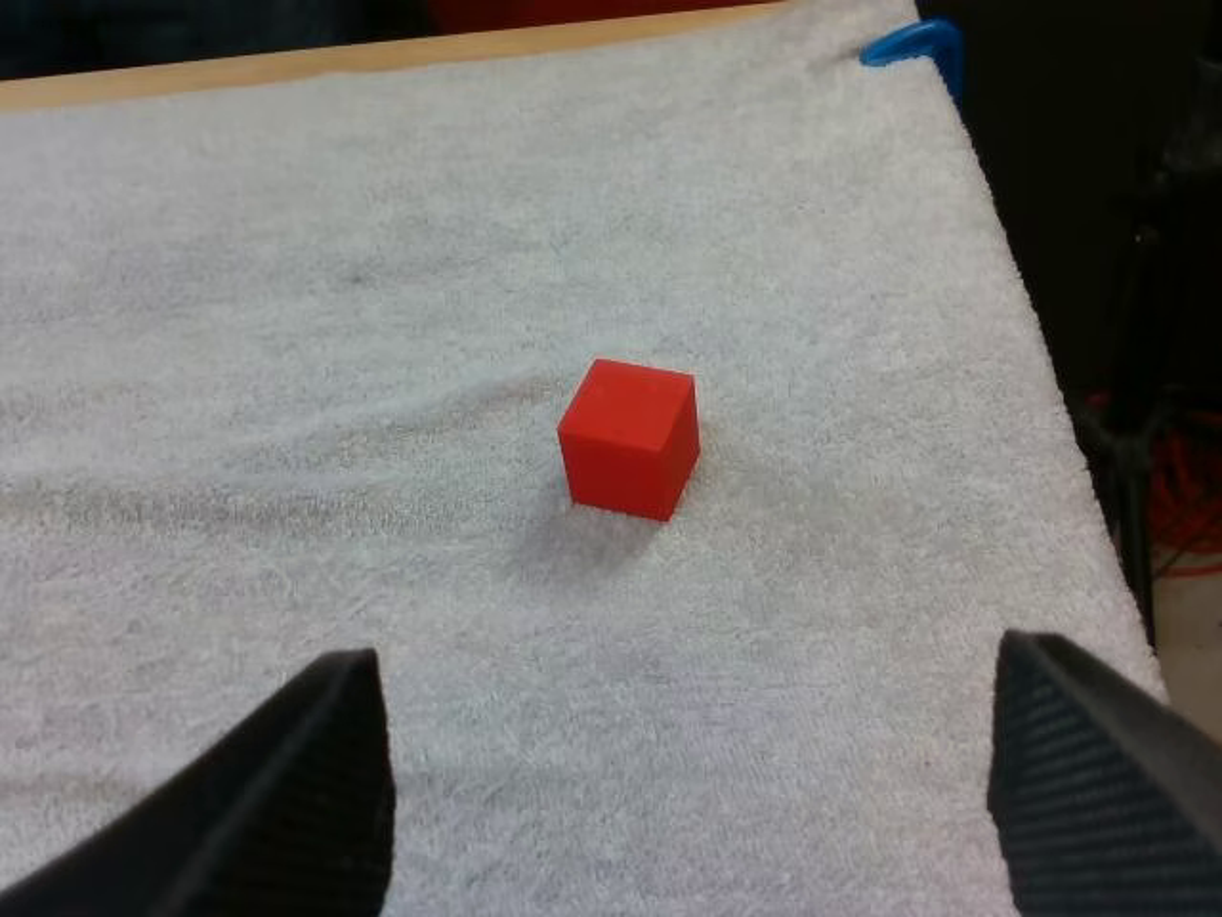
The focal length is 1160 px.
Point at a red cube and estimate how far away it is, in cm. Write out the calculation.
Pixel: (631, 438)
Edge pixels: (616, 510), (642, 365)
Apparent size = √((642 − 616)² + (510 − 365)²) = 147 px
Actual size ≈ 5.4 cm
Distance = focal length × actual size ÷ apparent size = 1160 × 5.4 ÷ 147 = 42.6 cm
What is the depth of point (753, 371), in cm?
47.4
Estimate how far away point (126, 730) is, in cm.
38.5
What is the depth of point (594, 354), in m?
0.489
